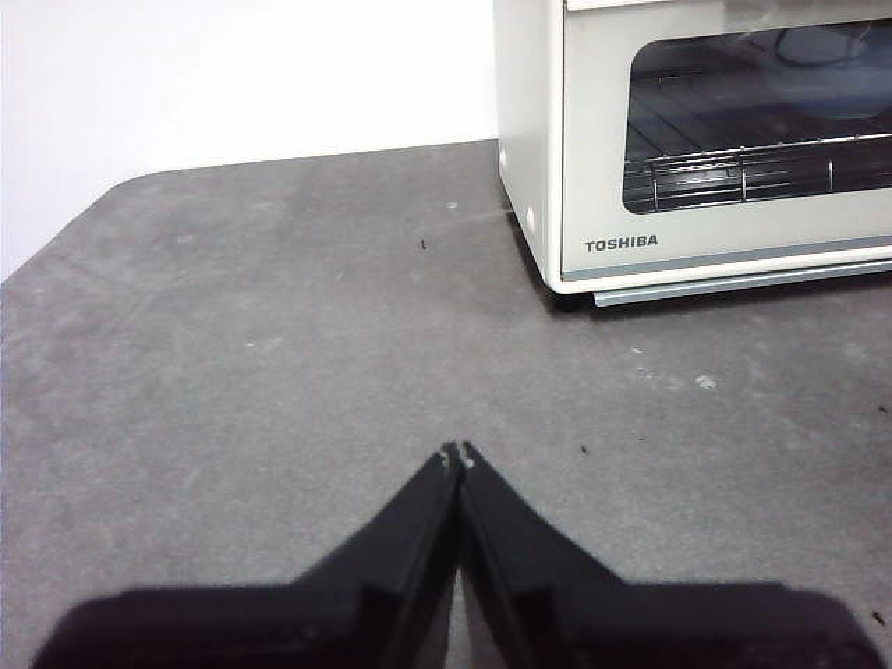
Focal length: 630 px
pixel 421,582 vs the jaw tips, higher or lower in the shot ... lower
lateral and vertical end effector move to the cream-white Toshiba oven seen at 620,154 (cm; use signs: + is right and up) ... (+8.5, +4.4)
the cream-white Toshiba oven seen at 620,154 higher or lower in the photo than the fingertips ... higher
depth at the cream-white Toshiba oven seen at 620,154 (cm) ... 33.2
